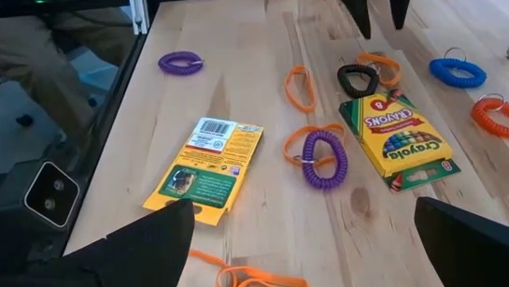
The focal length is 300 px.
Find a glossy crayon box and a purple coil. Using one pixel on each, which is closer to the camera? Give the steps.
Glossy crayon box: at (408, 150), depth ~ 27.8 cm
Purple coil: at (188, 57), depth ~ 40.5 cm
Comparison: 27.8 < 40.5
Closer: glossy crayon box
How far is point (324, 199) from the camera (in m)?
0.263
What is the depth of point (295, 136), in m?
0.311
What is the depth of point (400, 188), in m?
0.264
